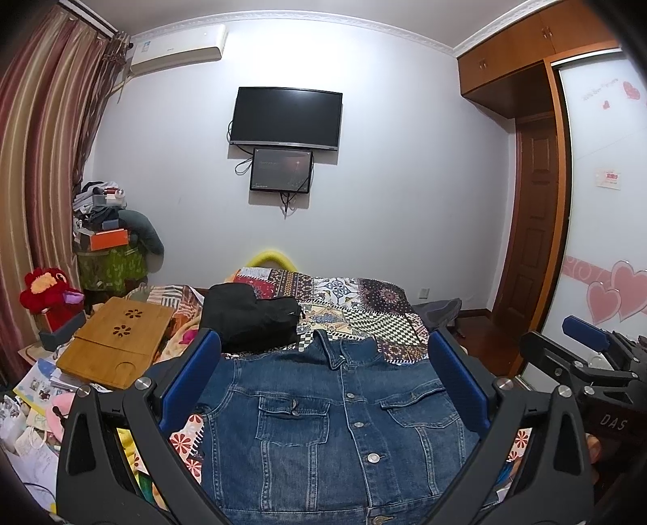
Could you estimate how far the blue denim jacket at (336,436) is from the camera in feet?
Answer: 1.0 feet
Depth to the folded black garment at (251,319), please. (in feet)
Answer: 1.8 feet
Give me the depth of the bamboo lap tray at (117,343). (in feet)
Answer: 1.8 feet
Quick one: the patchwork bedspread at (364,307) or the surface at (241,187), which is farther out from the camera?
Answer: the surface at (241,187)
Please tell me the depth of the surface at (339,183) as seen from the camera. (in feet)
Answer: 5.4 feet
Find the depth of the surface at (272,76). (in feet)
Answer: 4.5 feet
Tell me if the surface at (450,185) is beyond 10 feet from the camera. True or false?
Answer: false
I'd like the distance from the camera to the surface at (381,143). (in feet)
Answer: 5.2 feet
